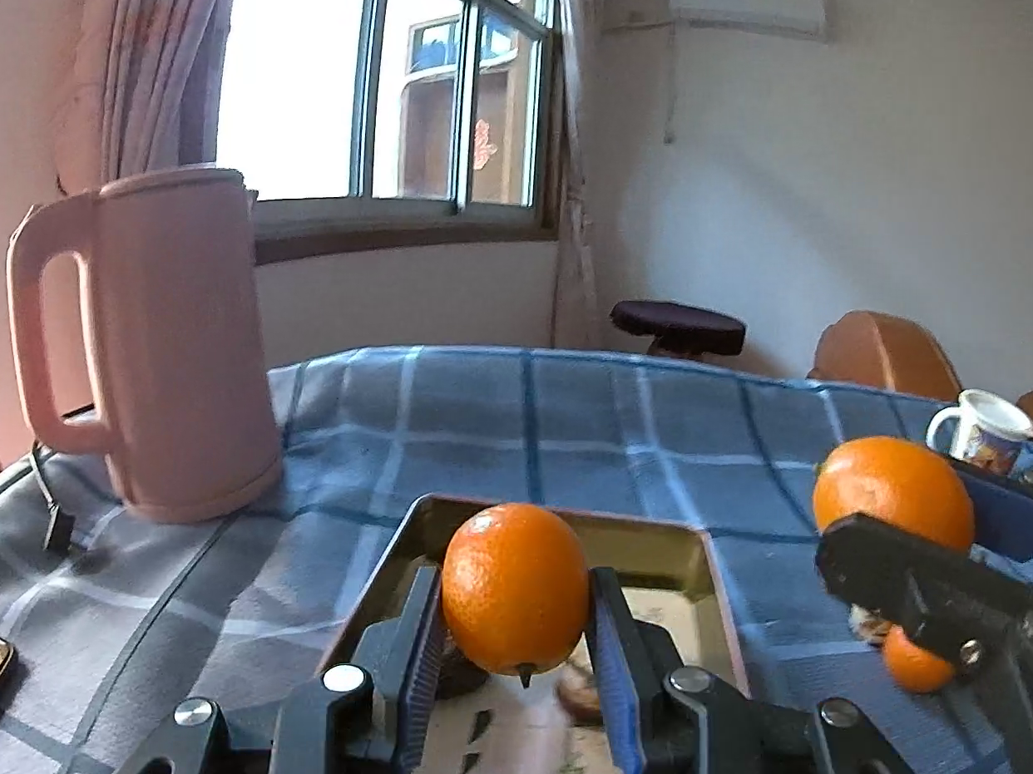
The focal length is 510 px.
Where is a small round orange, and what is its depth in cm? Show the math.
Location: (516, 572)
Endpoints: (442, 589), (588, 589)
Apparent span = 588 - 442 = 146 px
Real span ≈ 3.2 cm
Distance from the camera = focal length · real span / apparent span = 510 · 3.2 / 146 = 11.2 cm
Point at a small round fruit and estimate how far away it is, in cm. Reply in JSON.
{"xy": [887, 478], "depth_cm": 8.3}
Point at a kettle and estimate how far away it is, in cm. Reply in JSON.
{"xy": [184, 429], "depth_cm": 28.1}
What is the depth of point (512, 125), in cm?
202.2
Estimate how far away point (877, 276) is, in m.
1.922
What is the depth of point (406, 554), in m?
0.247
